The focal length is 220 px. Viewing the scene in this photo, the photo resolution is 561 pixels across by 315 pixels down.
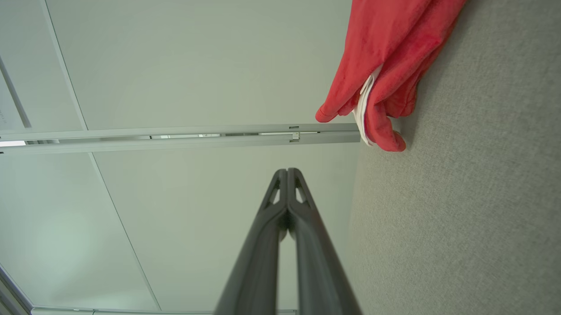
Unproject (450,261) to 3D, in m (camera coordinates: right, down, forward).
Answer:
(0.136, 0.083, 0.172)

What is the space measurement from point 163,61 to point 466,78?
2.024 feet

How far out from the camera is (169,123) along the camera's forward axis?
2.049 feet

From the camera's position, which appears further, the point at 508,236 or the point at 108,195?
the point at 108,195

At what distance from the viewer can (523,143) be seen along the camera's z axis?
0.119m

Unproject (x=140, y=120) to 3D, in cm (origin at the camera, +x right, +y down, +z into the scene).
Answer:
(-39.7, -10.6, 62.1)

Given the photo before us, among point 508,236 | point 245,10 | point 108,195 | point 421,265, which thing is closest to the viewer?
point 508,236

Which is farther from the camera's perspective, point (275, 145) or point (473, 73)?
point (275, 145)

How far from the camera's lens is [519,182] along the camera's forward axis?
0.402ft

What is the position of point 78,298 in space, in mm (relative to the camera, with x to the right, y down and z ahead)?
(-915, 638, 947)

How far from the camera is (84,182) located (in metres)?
0.713

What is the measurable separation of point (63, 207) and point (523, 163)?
110.5cm

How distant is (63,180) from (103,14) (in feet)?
1.791

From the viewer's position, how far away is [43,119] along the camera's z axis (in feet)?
2.005

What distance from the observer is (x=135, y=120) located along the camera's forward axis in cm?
62.2

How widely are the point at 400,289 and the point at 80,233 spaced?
1.042m

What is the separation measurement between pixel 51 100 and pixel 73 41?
18.8 cm

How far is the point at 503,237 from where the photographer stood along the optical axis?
0.133 meters

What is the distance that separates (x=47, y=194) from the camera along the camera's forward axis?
71.5 centimetres

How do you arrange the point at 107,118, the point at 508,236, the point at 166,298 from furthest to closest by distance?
the point at 166,298 > the point at 107,118 > the point at 508,236

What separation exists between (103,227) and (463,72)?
1.053 m

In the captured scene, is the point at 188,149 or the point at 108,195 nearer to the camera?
the point at 188,149

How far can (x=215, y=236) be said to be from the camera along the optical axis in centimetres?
80.9
